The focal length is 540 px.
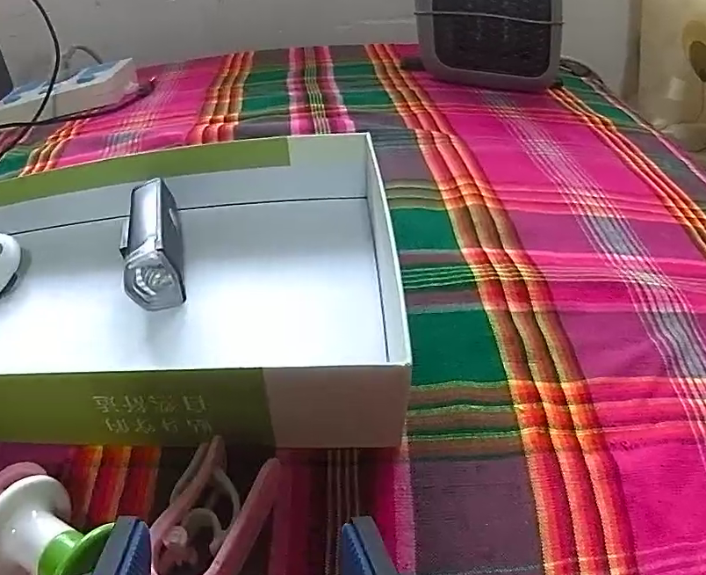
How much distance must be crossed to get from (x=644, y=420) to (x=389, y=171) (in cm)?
18.3

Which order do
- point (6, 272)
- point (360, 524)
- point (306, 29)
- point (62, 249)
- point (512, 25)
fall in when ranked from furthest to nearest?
point (306, 29)
point (512, 25)
point (62, 249)
point (6, 272)
point (360, 524)

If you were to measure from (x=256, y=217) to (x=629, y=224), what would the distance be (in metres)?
0.191

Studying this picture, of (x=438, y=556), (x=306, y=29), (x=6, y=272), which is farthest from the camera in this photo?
(x=306, y=29)

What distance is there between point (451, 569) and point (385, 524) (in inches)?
0.89

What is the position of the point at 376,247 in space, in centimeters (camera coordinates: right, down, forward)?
(1.0, -1.7, 23.1)

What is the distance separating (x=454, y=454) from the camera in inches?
6.06

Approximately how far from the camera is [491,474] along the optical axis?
0.487 ft

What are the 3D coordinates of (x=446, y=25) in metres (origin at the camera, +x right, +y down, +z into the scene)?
(0.082, -0.208, 0.389)

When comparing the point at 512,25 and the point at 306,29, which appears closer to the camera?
the point at 512,25

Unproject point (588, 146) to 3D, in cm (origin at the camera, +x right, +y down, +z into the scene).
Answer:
(16.3, -10.1, 33.8)

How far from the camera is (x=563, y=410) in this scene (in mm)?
166

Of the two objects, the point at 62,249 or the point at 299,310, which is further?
the point at 62,249

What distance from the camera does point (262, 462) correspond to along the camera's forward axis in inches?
5.94

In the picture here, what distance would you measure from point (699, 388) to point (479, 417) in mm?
95

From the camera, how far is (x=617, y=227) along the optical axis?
25.7cm

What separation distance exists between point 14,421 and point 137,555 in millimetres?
83

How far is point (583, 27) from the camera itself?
0.600m

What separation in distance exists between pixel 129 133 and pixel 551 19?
1.083 ft

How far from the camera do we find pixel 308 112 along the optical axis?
36.7cm

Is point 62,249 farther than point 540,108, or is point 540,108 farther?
point 540,108

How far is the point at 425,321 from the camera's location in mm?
198

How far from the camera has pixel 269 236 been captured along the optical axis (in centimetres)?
24.0
